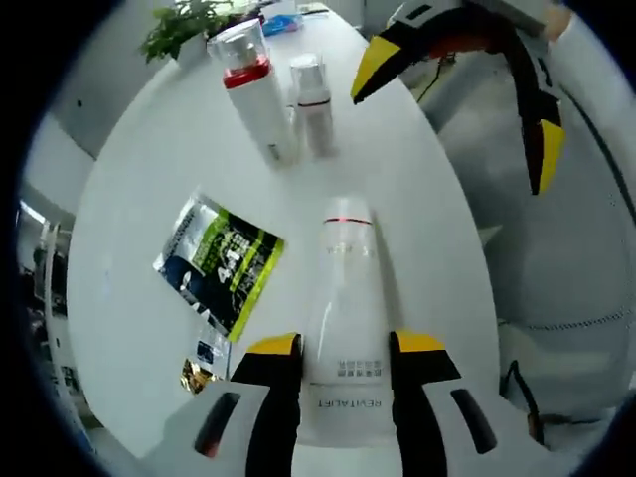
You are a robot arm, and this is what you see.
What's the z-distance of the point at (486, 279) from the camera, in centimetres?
17.8 cm
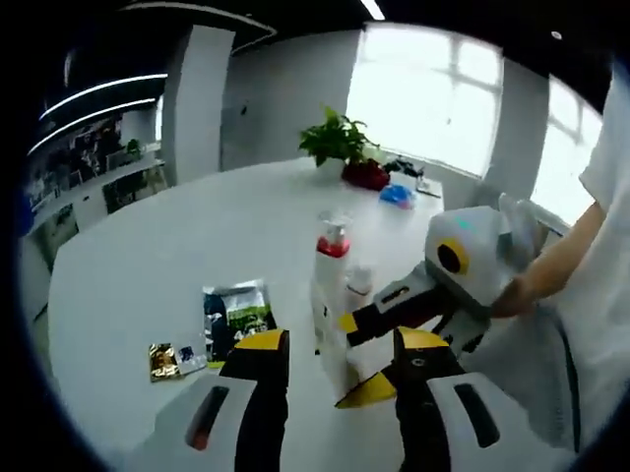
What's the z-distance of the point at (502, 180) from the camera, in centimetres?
163.0 cm
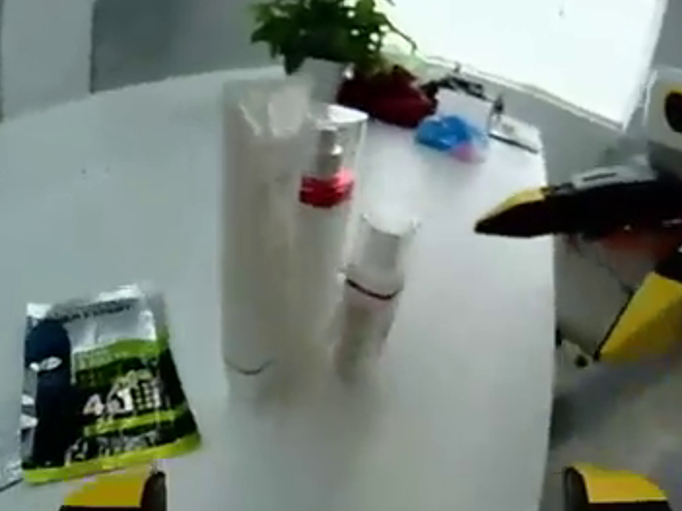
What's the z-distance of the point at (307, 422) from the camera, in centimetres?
23.6 cm
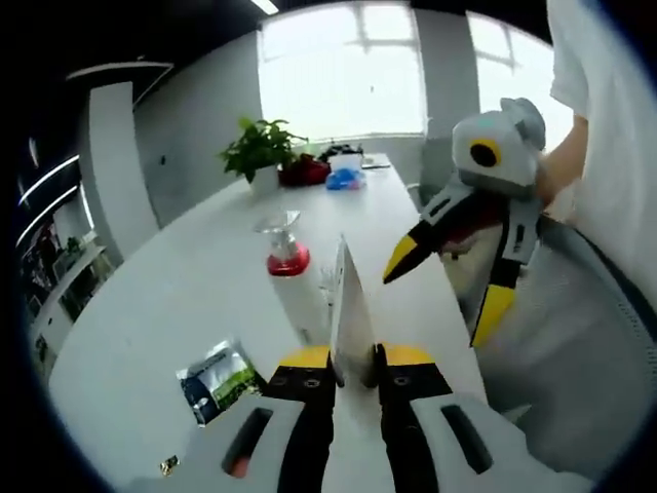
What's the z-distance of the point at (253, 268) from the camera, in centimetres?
41.8 cm
